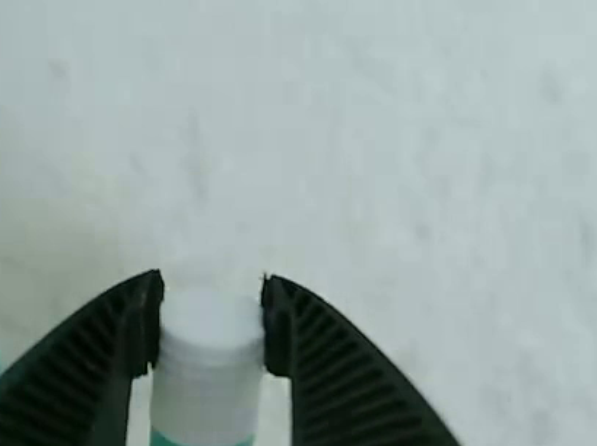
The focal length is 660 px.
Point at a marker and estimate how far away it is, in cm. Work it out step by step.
Pixel: (208, 433)
Edge pixels: (151, 416), (257, 423)
Apparent size = sqrt((257 - 151)^2 + (423 - 416)^2) = 106 px
Physical size: about 2.2 cm
Depth = focal length * physical size / apparent size = 660 * 2.2 / 106 = 13.7 cm
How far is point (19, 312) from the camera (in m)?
0.275
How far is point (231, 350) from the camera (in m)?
0.128
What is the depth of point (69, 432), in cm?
9.3
